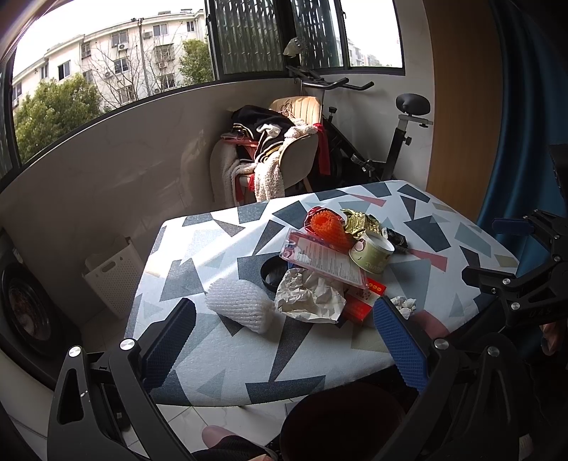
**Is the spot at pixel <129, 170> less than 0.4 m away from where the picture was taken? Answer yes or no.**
No

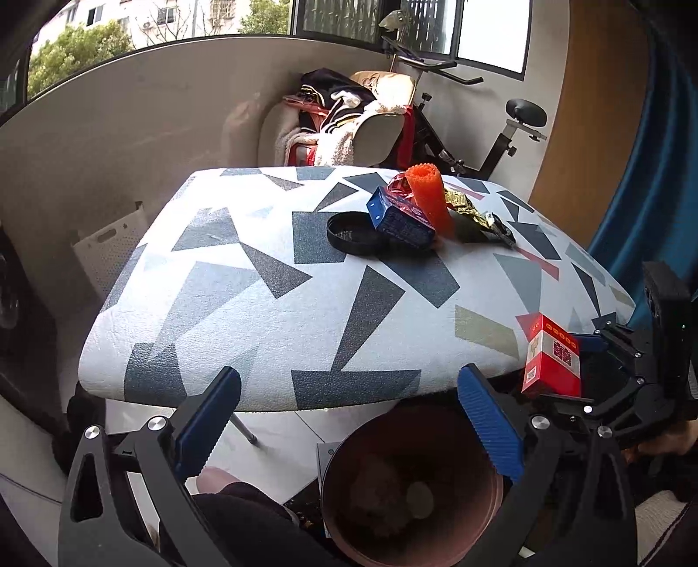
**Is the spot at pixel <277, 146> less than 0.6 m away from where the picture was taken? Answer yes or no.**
No

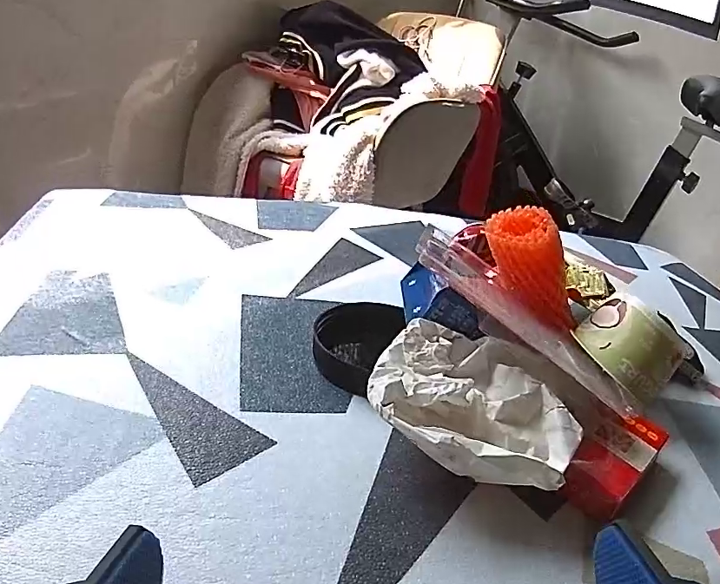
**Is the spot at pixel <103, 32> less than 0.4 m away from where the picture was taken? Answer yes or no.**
No

